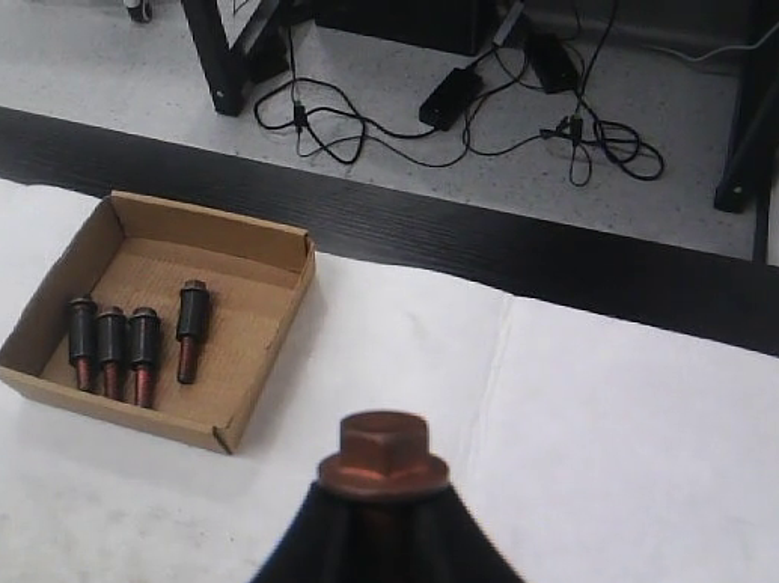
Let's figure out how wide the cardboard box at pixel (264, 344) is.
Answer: About 17 centimeters.
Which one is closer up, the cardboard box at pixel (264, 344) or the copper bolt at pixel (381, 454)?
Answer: The copper bolt.
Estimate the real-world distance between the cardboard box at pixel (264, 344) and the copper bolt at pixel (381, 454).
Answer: About 40 centimeters.
